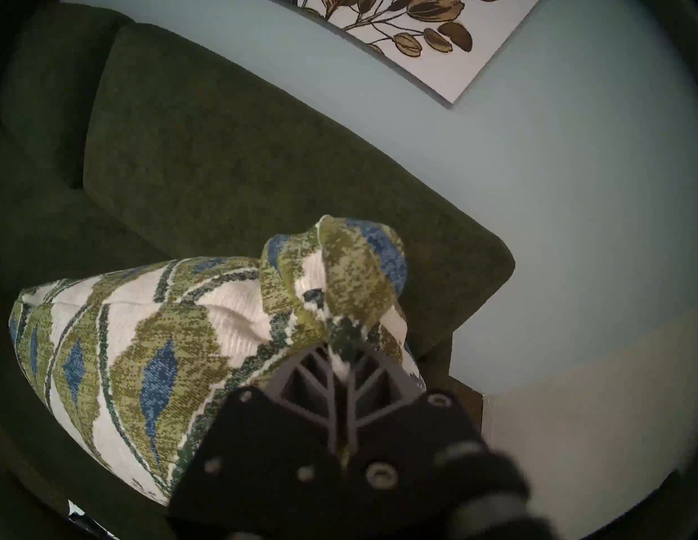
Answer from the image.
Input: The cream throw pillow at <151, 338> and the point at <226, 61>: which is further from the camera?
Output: The point at <226, 61>
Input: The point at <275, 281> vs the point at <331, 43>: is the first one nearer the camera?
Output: Yep
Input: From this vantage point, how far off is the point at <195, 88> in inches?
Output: Approx. 17.4 in
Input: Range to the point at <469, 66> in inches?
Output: Approx. 21.1 in
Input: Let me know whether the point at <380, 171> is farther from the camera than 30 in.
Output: Nope
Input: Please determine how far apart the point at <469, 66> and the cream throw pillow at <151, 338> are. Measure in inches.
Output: Approx. 29.0 in
